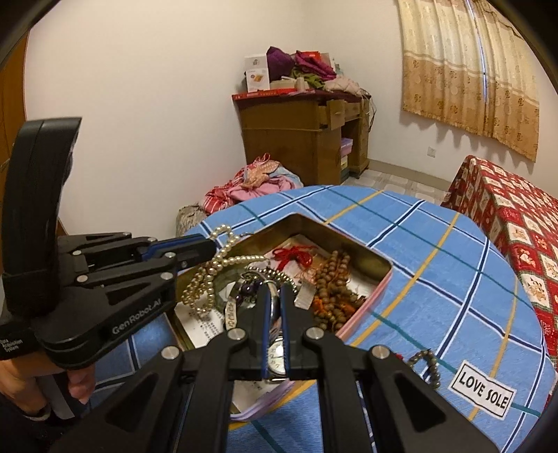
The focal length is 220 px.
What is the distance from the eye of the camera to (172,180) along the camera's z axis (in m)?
1.050

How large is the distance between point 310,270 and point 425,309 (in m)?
0.144

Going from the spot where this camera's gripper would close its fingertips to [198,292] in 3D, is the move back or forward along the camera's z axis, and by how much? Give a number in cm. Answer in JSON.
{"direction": "forward", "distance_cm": 5.5}

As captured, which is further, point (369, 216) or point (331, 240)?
point (369, 216)

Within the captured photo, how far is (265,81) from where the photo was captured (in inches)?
40.95

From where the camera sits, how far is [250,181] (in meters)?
1.129

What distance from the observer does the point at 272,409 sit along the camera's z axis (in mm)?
131

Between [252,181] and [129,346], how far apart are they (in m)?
1.051

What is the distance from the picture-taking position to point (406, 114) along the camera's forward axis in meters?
1.438

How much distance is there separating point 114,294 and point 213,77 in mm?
1337

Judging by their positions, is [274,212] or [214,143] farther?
[214,143]

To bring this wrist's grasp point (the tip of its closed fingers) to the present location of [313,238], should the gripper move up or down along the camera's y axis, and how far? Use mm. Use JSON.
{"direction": "up", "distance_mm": 35}

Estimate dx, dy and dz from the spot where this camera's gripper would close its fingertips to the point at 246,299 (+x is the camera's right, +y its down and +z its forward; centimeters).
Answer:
(-2.6, 2.2, 6.7)

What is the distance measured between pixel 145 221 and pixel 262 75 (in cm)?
107.8

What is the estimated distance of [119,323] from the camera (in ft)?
0.229

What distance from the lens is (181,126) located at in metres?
0.963

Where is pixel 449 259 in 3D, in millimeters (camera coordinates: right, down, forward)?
(242, 30, 217)

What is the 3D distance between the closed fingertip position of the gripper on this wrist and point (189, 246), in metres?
0.070

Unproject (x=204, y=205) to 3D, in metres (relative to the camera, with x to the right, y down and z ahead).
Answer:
(-0.370, -0.175, 1.120)

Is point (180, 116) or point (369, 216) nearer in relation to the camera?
point (369, 216)

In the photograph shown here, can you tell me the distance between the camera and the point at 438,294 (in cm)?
18.5

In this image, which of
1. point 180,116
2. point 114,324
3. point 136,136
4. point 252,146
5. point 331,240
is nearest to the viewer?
point 114,324

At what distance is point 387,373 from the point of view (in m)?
0.052

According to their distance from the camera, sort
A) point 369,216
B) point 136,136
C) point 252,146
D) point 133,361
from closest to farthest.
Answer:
point 133,361, point 369,216, point 136,136, point 252,146

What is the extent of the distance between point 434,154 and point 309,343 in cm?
221.7

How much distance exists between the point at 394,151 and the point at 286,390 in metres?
2.227

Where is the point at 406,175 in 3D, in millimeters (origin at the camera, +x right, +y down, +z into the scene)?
(1342, -625, 1776)
